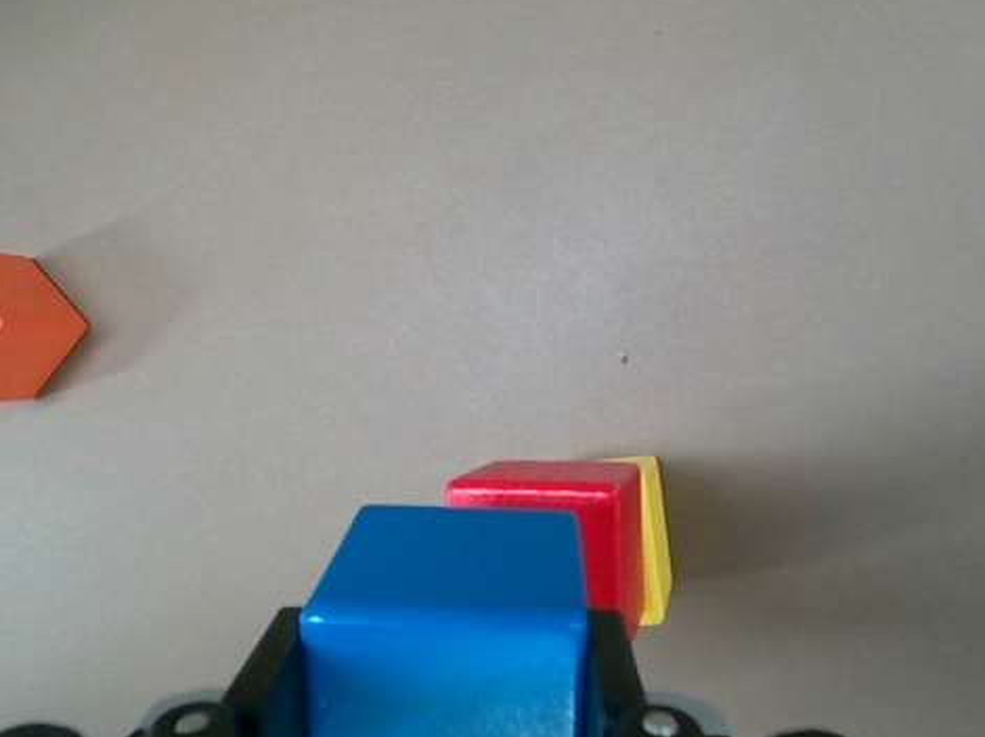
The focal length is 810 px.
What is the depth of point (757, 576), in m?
0.295
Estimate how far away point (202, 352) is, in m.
0.357
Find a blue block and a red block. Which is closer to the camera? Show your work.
Blue block: at (445, 616), depth ≈ 13.9 cm
Red block: at (602, 493), depth ≈ 20.1 cm
Compare the depths: 13.9 < 20.1
Answer: blue block
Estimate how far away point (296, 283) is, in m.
0.344
